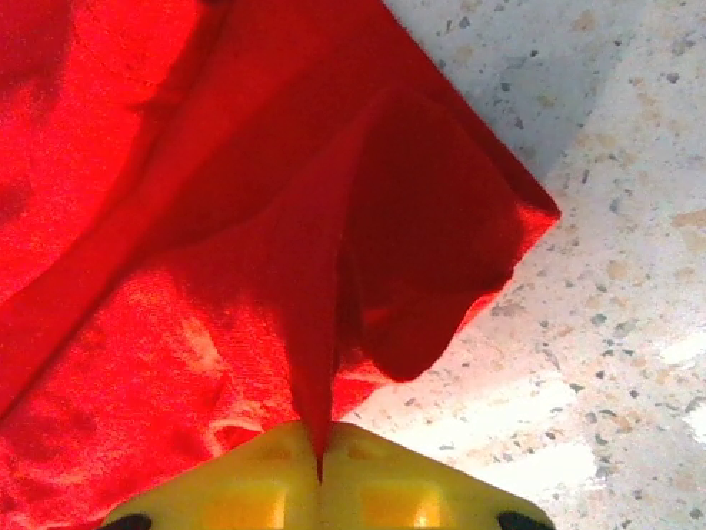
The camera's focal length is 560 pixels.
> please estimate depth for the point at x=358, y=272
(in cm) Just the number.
12.8
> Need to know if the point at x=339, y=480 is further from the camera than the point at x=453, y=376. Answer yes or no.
No
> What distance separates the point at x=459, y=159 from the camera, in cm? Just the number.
11.8
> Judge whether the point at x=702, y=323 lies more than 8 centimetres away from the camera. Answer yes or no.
Yes
